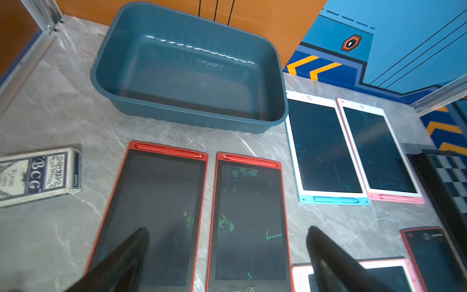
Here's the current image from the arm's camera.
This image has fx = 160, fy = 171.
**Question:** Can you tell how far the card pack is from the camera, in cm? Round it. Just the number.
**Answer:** 23

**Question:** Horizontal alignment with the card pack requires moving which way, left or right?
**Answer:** left

